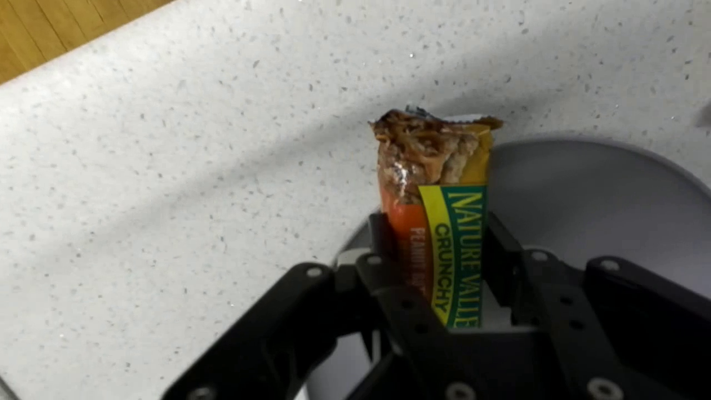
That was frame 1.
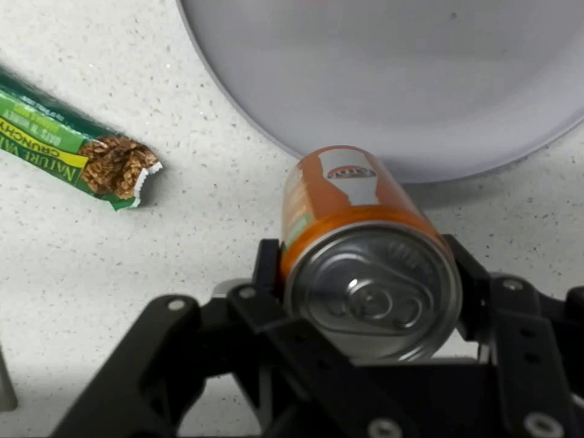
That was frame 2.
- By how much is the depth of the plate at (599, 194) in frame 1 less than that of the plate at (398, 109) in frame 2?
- 1.6 inches
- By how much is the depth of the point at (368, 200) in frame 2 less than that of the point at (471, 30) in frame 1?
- 2.0 inches
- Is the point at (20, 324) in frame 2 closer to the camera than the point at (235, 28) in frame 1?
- No
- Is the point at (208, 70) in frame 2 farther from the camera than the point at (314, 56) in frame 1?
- Yes
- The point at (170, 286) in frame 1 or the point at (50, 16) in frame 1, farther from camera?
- The point at (170, 286) in frame 1
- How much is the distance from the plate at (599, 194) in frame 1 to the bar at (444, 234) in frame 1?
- About 4.6 inches
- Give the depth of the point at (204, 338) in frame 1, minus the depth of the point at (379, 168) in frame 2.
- 2.2 inches
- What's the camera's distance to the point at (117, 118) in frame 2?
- About 10.5 inches
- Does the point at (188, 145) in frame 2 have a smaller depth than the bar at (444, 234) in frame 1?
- No
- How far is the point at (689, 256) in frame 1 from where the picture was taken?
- About 9.2 inches
